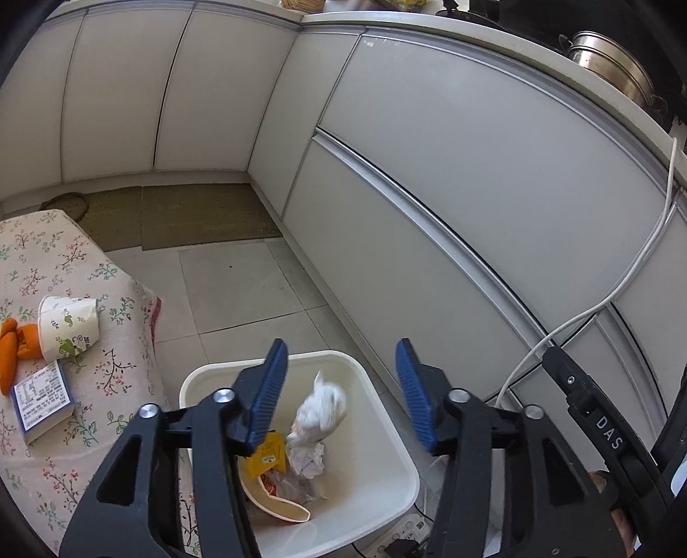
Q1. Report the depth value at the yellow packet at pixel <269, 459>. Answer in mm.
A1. Around 336 mm

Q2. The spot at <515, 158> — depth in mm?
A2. Around 300 mm

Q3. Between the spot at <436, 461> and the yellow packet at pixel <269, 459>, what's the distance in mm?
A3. Around 379 mm

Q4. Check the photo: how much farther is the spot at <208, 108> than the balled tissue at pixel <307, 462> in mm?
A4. Around 327 mm

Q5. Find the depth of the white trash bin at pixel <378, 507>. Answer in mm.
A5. Around 243 mm

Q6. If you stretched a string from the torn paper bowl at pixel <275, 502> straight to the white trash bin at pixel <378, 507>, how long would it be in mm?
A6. Around 147 mm

